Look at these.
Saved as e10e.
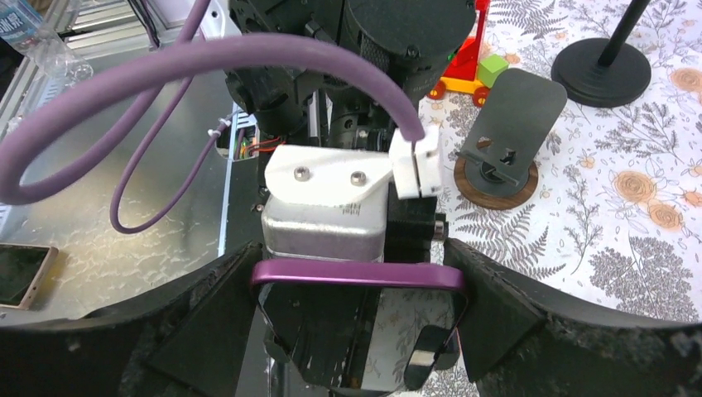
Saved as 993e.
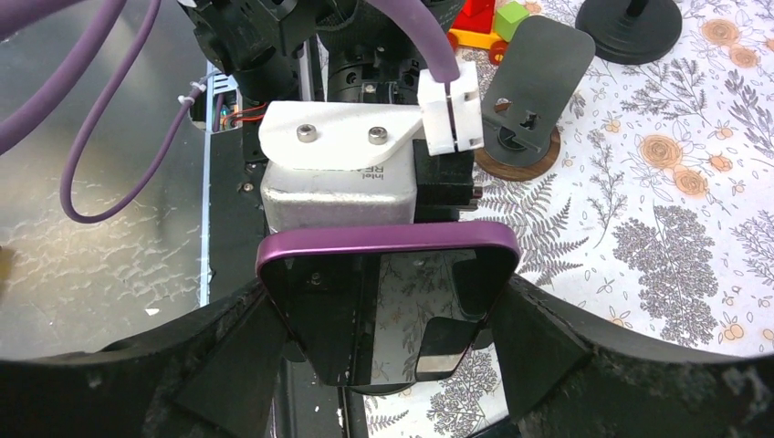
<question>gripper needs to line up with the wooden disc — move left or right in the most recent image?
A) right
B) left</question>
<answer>A) right</answer>
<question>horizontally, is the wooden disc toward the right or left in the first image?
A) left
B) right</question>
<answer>B) right</answer>
